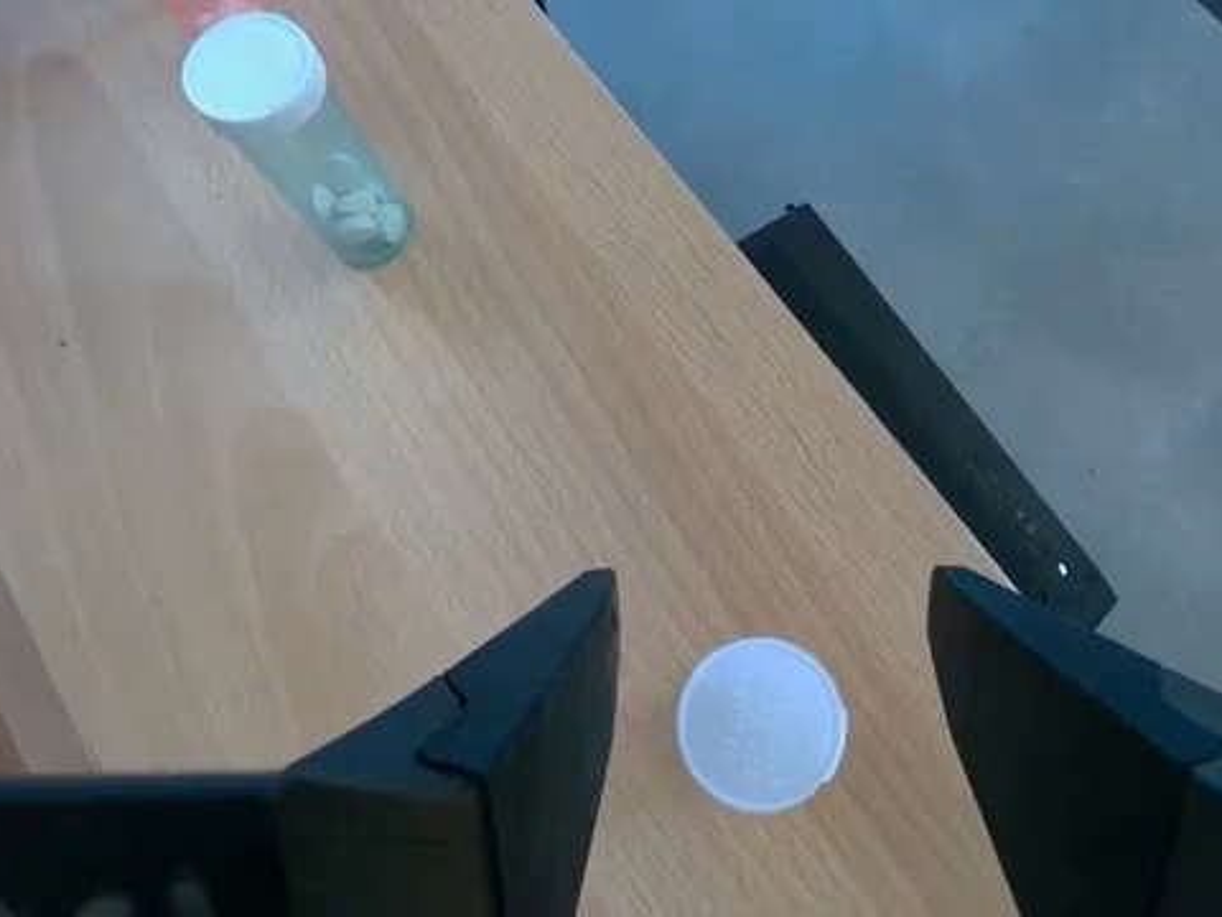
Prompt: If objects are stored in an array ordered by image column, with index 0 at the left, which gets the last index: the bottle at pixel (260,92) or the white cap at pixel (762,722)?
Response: the white cap

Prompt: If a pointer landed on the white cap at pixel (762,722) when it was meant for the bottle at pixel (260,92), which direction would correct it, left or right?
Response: left

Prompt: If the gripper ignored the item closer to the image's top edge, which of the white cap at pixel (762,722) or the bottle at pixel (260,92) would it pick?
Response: the white cap

